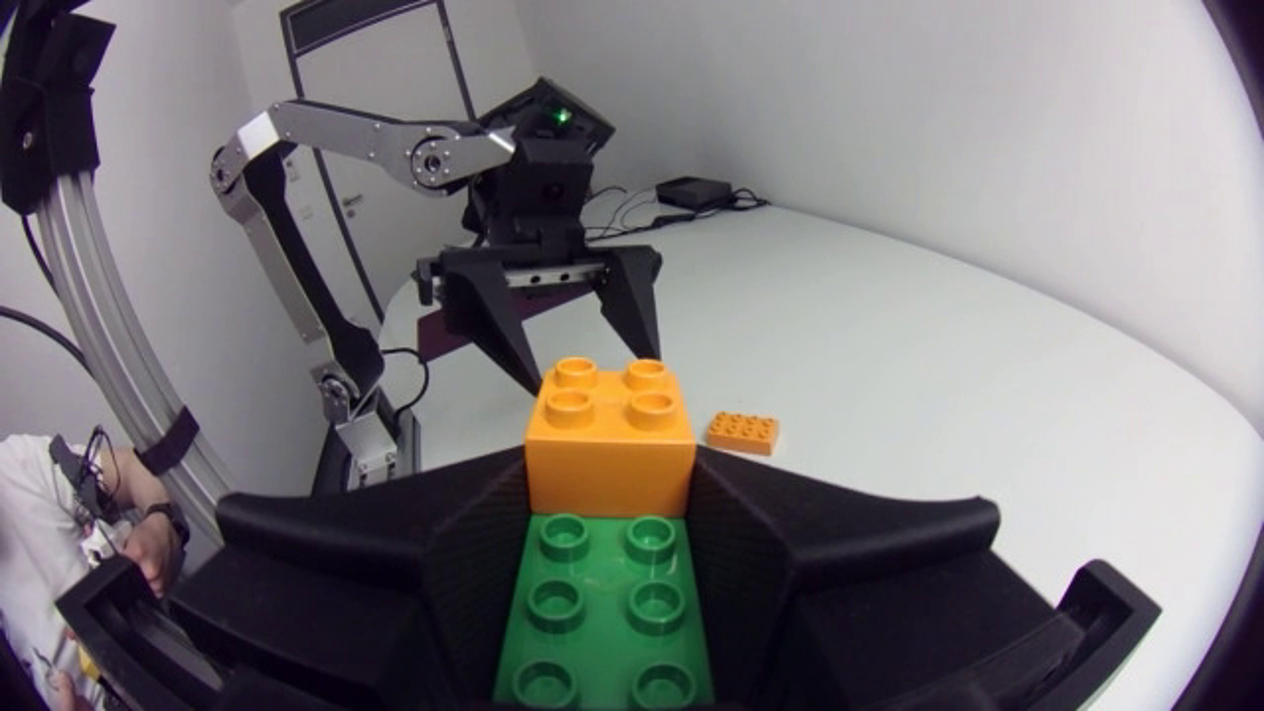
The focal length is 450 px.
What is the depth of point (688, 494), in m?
0.09
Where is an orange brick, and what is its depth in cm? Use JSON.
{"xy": [613, 445], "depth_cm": 8.6}
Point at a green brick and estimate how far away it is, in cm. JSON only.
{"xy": [603, 650], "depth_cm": 6.5}
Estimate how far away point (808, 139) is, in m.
0.84
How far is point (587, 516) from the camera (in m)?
0.09
